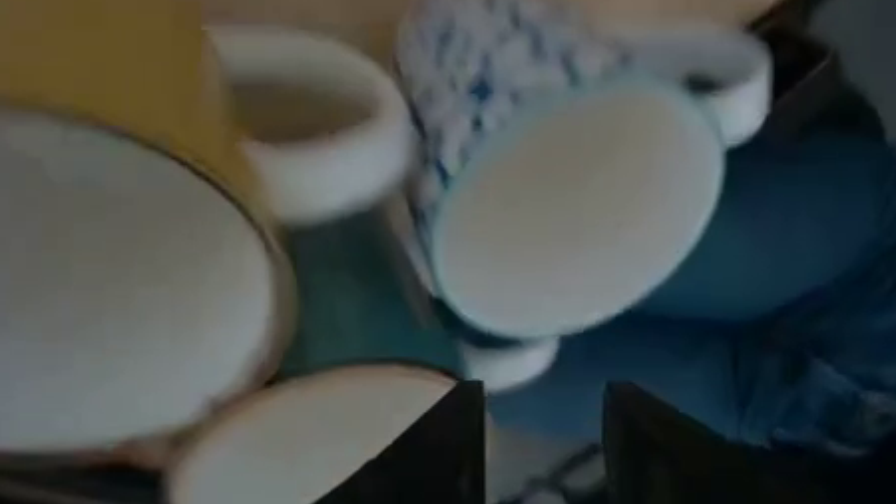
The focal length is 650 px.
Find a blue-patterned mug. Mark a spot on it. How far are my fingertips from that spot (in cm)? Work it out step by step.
Where the fingertips would meet: at (552, 412), depth ≈ 11.0 cm
Blue-patterned mug: at (564, 190), depth ≈ 16.9 cm
Ahead = object depth - fingertip depth = 16.9 - 11.0 = 5.9 cm
Right of the fingertips ≈ 0.9 cm
Down from the fingertips ≈ -4.8 cm
Distance = √(ahead² + right² + down²) = √(5.9² + 0.9² + (-4.8)²) = 7.7 cm
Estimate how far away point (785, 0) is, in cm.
32.2
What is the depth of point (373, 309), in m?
0.179
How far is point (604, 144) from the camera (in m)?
0.162
